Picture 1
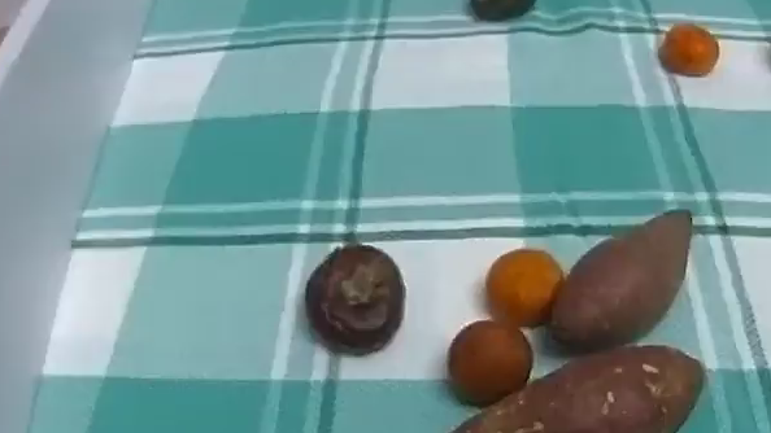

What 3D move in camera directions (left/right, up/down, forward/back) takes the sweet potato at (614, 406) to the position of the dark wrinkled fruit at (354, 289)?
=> Left by 9.1 cm, then up by 3.7 cm, then forward by 5.9 cm
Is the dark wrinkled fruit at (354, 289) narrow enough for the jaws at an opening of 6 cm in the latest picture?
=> Yes
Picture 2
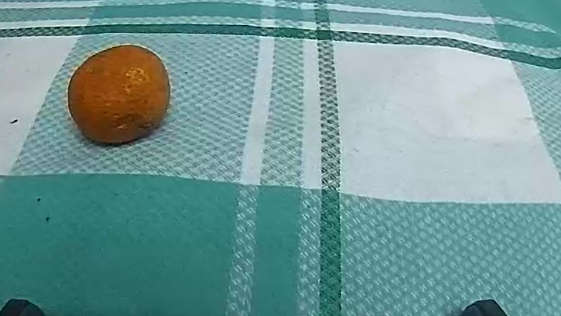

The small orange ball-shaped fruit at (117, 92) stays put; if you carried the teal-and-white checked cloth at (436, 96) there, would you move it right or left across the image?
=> Left
